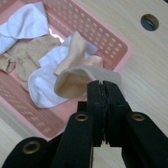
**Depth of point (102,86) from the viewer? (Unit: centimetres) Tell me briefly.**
Point (102,86) sits about 11.8 cm away.

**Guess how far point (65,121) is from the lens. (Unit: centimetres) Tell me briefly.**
Point (65,121) sits about 30.5 cm away.

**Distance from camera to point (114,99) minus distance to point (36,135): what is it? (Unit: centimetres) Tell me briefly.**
Estimated -21.3 cm.

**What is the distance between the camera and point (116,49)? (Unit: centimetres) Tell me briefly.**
It's 29.5 cm away.

